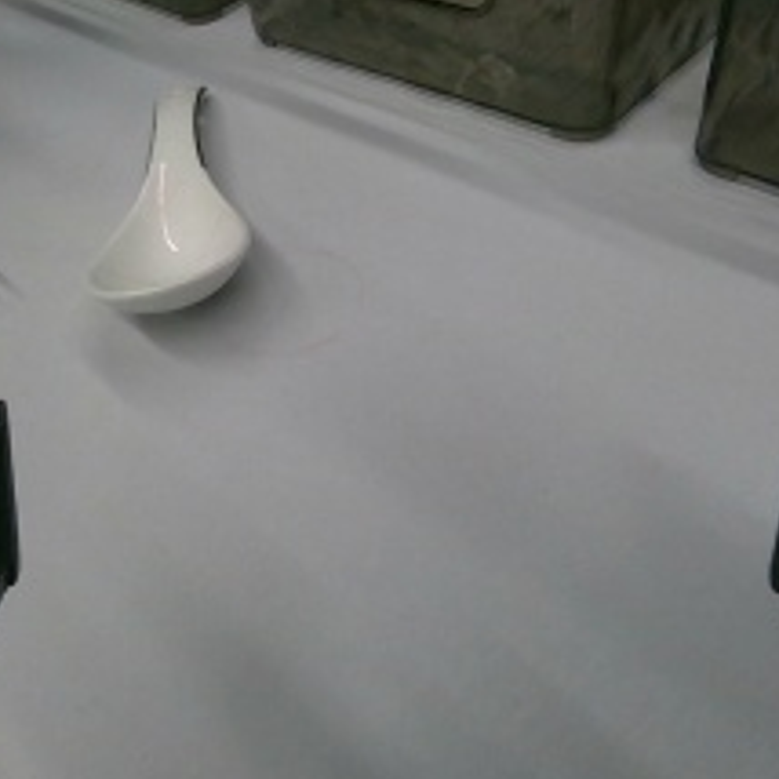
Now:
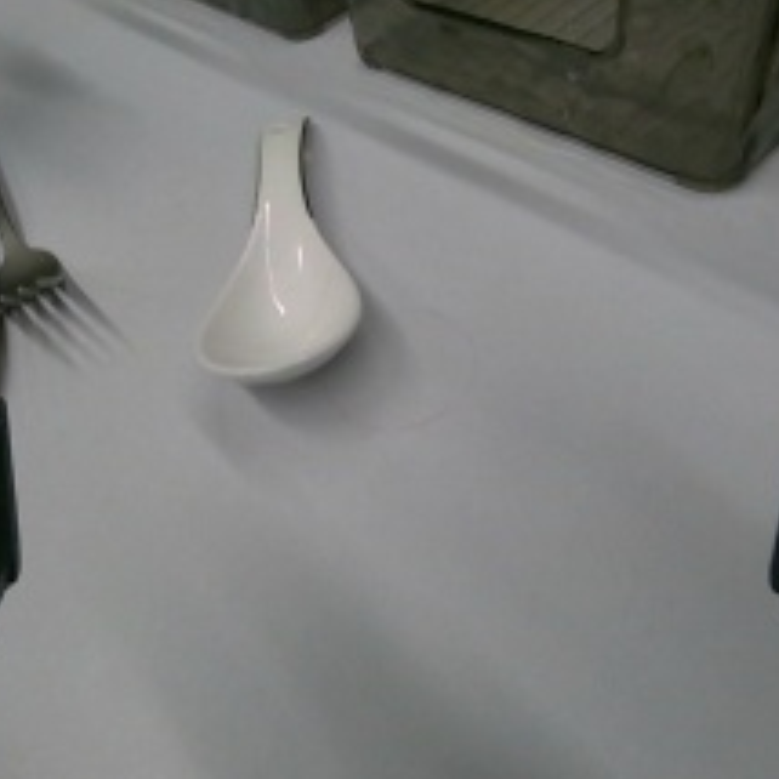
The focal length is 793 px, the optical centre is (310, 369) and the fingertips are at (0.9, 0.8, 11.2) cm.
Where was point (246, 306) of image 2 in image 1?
[137, 245]
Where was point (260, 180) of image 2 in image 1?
[154, 138]
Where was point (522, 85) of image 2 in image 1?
[410, 54]
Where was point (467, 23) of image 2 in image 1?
out of view
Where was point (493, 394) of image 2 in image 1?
[379, 319]
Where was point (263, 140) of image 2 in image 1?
[159, 105]
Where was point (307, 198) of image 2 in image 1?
[201, 154]
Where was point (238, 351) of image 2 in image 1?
[126, 281]
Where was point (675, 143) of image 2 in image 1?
[550, 100]
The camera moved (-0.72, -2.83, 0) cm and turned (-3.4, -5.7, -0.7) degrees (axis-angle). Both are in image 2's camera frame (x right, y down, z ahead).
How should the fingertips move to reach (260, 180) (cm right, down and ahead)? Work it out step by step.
In image 1: (154, 138)
Lens distortion: small
With the camera's turn undone = (154, 138) rotated by (3.4, 5.7, 0.7) degrees = (236, 88)
Shift in y = 88 − 180 = -92 px
Pixels from centre = 88 − 369 = -281 px
Depth = (focal length × move down − pixels from centre × move ahead) ÷ shift = (793 × (-2.83) − (-281) × 0) ÷ (-92) = (-2244.19 − 0) ÷ (-92) = -2244.19 ÷ (-92) = 24.4 cm
Right of the camera = (x − centre x) × depth ÷ focal length = (260 − 310) × 24.4 ÷ 793 = -1.5 cm
Down from the camera = (y − centre y) × depth ÷ focal length = (180 − 369) × 24.4 ÷ 793 = -5.8 cm
From the fingertips = (right, down, depth) − fingertips = (-1.5, -5.8, 24.4) − (0.9, 0.8, 11.2) = (-2.4, -6.6, 13.2) cm
Is that point where the fingertips would close? no
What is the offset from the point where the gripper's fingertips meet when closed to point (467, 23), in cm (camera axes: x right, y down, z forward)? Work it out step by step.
In image 1: out of view, so can't triangulate
Depth ≈ 23.5 cm
Right of the camera = (x − centre x) × depth ÷ focal length = (467 − 310) × 23.5 ÷ 793 = 4.7 cm
Down from the camera = (y − centre y) × depth ÷ focal length = (23 − 369) × 23.5 ÷ 793 = -10.3 cm
From the fingertips = (right, down, depth) − fingertips = (4.7, -10.3, 23.5) − (0.9, 0.8, 11.2) = (3.8, -11.1, 12.3) cm
Is that point where the fingertips would close? no
